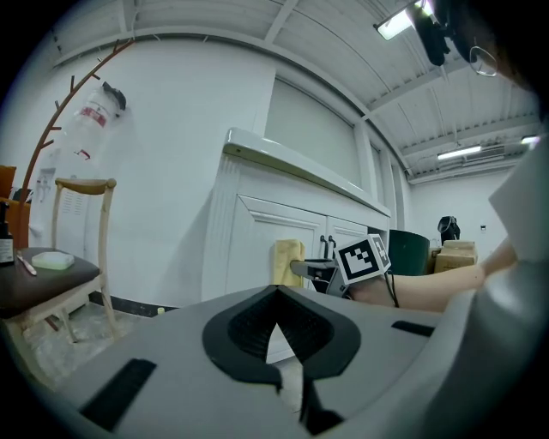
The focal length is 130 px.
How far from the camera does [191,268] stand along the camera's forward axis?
62.5 centimetres

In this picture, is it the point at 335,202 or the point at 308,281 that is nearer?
the point at 308,281

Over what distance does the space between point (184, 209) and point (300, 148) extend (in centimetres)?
115.8

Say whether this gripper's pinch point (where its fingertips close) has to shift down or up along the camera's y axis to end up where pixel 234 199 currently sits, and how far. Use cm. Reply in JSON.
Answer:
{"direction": "up", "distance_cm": 9.9}

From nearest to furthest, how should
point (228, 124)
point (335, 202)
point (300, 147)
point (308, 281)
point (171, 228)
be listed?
point (308, 281), point (335, 202), point (171, 228), point (228, 124), point (300, 147)

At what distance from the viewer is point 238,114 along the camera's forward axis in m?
0.787

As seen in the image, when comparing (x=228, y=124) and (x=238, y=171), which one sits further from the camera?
(x=228, y=124)

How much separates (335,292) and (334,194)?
33.5 cm

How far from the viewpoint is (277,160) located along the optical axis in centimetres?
29.7

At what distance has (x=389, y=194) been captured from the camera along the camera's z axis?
2.075 meters

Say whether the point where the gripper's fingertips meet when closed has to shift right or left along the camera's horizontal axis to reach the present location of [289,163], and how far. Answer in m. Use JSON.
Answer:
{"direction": "right", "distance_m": 0.030}

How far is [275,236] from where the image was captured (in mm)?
322

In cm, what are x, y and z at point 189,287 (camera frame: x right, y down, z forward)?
(-48.2, 38.4, 60.7)

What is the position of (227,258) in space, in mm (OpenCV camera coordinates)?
(-100, 83, 263)

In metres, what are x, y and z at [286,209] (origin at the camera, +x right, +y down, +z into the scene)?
(0.031, -0.027, 0.336)

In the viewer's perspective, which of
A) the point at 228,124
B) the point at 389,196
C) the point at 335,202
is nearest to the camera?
the point at 335,202

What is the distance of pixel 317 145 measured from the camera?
4.330ft

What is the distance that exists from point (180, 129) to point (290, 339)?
41.70 inches

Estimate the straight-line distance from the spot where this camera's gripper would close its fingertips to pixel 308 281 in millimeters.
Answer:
297

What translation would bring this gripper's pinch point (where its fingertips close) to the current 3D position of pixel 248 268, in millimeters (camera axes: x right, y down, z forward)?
(-68, 59, 174)

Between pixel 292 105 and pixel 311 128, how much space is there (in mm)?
364

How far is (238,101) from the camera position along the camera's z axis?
0.789m

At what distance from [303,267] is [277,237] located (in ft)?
0.330

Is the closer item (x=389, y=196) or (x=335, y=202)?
(x=335, y=202)

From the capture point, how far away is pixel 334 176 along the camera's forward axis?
1.287 feet

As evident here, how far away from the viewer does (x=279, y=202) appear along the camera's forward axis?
1.076ft

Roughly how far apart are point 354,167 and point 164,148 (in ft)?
7.145
